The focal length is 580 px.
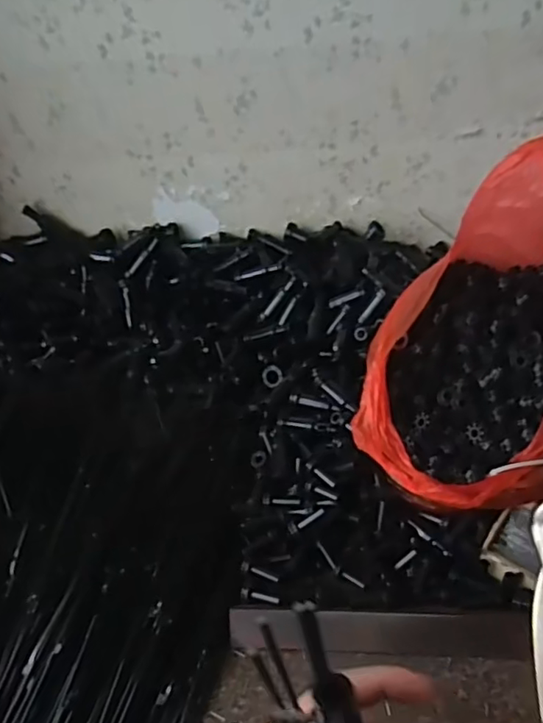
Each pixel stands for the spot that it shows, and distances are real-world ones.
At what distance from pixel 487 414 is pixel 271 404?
0.23 metres

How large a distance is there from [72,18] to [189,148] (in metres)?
0.16

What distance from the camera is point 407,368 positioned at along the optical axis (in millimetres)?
577

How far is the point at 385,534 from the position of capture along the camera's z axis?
525 mm

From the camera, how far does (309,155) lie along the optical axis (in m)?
0.80

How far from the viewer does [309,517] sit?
53.0 centimetres

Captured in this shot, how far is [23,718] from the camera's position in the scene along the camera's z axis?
41.0 centimetres

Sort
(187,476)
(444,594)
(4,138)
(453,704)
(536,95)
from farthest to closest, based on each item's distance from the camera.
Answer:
(4,138) > (536,95) > (187,476) > (444,594) > (453,704)

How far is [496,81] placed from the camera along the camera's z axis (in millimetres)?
733

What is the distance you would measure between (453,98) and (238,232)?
29.9cm

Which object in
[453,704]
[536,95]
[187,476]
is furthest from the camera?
[536,95]

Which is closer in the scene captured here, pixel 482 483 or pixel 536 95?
pixel 482 483

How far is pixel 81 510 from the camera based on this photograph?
0.56 meters

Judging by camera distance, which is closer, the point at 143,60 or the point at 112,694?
the point at 112,694

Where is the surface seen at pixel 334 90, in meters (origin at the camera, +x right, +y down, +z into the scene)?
(0.074, -0.281, 0.754)

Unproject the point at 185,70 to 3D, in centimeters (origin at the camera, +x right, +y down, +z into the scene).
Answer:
(-9.1, -29.9, 76.0)

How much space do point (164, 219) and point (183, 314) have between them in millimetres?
150

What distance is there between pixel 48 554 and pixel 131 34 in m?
0.56

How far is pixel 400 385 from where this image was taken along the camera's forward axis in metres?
0.58

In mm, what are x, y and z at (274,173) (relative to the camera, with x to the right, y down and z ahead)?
(7, -212, 812)

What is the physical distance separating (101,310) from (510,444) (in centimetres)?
52.9

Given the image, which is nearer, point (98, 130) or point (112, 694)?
point (112, 694)

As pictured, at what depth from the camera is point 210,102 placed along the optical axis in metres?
0.77
